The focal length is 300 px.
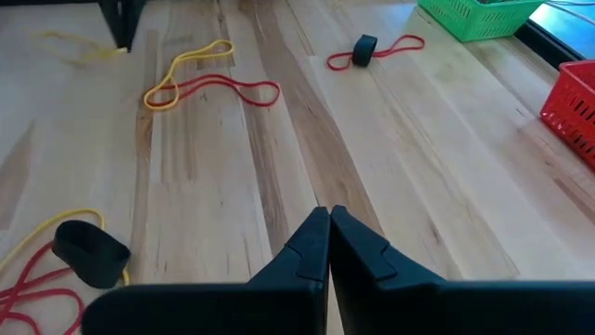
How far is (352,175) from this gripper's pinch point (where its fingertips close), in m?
0.161

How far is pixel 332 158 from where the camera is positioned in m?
0.276

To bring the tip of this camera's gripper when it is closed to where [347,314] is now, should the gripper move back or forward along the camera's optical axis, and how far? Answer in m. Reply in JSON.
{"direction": "back", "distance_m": 0.032}

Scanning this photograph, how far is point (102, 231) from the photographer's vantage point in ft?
0.682

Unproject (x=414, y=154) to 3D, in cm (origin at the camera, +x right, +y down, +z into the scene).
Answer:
(10.5, -1.2, 28.6)

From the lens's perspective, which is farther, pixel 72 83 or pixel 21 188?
pixel 72 83

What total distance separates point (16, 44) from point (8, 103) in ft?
0.372

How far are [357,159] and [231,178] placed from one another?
114mm

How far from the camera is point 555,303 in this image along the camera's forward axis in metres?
0.034

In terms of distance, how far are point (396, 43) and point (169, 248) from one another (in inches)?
14.51

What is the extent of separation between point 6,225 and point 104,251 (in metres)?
0.089

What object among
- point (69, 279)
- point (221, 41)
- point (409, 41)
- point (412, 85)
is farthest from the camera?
point (409, 41)

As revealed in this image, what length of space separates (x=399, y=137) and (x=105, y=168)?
0.268 metres

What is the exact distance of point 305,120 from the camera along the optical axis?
0.304m

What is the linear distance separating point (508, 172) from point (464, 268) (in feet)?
0.380

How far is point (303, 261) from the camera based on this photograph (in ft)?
0.210

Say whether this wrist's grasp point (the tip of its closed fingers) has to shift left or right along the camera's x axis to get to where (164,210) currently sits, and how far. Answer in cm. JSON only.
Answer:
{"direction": "left", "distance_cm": 11.9}

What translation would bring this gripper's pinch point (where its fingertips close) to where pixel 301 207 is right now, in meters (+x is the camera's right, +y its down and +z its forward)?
(-0.012, 0.014, 0.134)

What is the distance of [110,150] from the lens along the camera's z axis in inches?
10.46

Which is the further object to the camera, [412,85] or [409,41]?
[409,41]

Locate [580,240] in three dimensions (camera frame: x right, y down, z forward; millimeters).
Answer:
(223, 59, 241)

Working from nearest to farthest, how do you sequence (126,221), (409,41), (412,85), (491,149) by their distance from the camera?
(126,221)
(491,149)
(412,85)
(409,41)

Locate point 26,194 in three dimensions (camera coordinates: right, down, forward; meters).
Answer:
(-0.217, 0.022, 0.234)

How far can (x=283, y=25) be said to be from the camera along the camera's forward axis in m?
0.416

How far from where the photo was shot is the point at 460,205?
0.254 meters

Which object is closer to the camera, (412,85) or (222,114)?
(222,114)

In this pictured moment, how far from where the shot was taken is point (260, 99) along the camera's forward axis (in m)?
0.320
